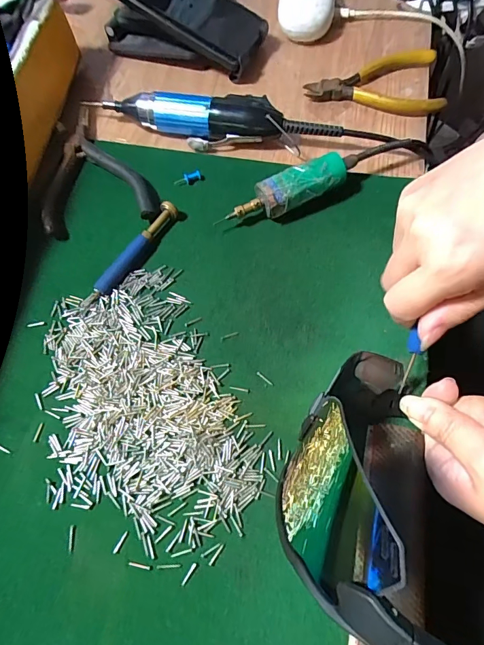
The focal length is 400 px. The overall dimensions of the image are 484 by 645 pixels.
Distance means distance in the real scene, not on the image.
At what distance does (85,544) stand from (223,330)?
147 mm

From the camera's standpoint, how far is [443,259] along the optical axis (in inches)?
7.14

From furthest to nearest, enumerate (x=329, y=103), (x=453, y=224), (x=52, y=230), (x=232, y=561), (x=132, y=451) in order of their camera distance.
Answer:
(x=329, y=103), (x=52, y=230), (x=132, y=451), (x=232, y=561), (x=453, y=224)

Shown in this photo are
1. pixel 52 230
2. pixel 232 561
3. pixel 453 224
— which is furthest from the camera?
pixel 52 230

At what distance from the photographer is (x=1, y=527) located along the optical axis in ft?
0.741

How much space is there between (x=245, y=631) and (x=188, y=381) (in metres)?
0.134

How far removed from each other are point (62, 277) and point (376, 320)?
0.754 ft

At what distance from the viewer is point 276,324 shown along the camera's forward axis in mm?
271

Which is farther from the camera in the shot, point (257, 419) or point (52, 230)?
point (52, 230)

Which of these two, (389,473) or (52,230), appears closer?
(389,473)

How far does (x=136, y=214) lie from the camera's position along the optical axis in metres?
0.313

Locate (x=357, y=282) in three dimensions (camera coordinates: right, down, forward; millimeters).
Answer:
(82, -28, 281)

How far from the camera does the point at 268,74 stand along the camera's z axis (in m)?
0.384

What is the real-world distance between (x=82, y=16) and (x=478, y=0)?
0.435m

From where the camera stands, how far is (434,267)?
18.5cm

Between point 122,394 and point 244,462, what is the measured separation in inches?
3.46

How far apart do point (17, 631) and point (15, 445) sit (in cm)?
9.6

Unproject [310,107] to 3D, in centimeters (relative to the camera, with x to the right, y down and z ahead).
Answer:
(6.3, -19.8, 36.7)

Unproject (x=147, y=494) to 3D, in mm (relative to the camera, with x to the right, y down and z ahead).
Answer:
(-54, 98, 227)

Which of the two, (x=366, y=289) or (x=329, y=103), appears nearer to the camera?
(x=366, y=289)

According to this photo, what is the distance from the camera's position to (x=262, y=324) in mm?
271

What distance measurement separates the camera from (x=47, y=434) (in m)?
0.247

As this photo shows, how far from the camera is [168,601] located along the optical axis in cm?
20.5
